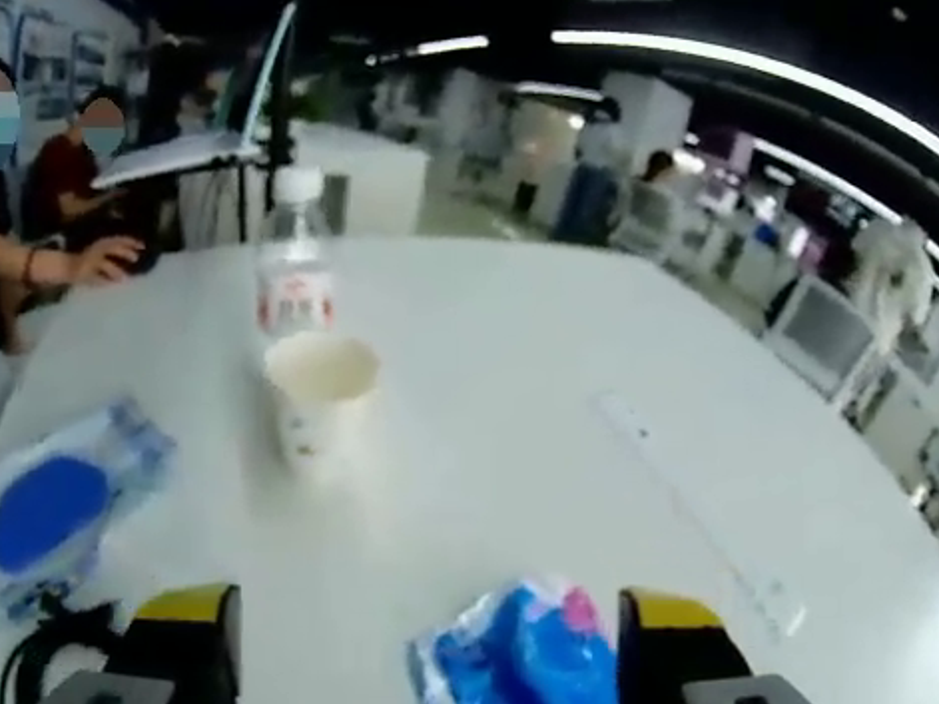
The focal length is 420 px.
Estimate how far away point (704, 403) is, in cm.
43.0
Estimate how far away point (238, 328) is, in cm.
39.7
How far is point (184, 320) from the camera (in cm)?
39.7
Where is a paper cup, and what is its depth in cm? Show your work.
Location: (323, 373)
Endpoints: (321, 332), (321, 475)
Size in the image = 475 - 332 = 143 px
True size ~ 9.1 cm
Distance = focal length * true size / size in the image = 420 * 9.1 / 143 = 26.7 cm
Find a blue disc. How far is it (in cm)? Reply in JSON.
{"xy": [78, 489], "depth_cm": 20.9}
